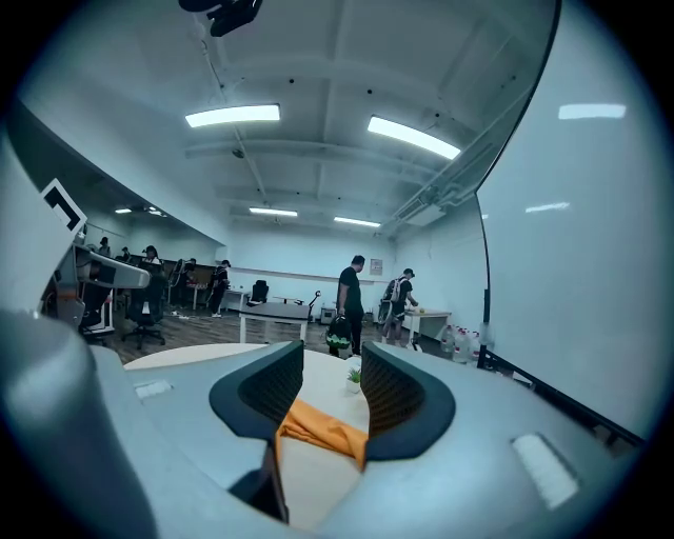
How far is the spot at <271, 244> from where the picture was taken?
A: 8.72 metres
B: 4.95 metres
B
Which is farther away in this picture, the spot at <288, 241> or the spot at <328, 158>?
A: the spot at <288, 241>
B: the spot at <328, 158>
A
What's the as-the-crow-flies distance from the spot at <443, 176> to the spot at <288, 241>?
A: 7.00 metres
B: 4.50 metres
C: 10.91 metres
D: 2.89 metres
B
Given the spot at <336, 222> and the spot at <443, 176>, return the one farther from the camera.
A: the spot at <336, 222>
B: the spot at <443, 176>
A
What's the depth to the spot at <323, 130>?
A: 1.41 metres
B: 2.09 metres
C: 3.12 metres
B
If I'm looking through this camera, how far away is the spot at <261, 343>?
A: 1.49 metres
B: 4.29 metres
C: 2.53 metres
C
